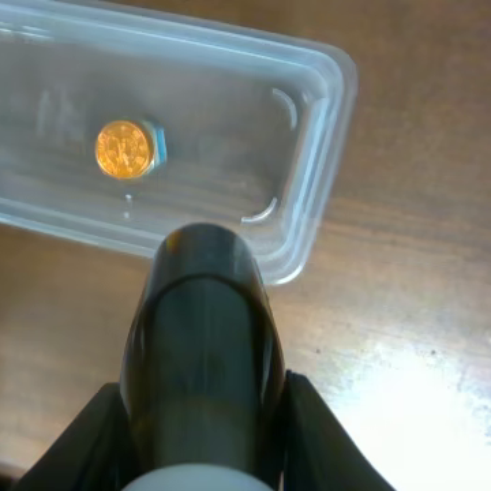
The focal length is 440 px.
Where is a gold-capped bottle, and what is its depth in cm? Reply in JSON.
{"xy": [127, 147], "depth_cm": 30.1}
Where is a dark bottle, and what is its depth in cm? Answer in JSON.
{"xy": [199, 328], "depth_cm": 9.5}
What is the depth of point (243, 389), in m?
0.09
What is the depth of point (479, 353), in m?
0.35
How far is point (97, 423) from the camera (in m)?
0.07
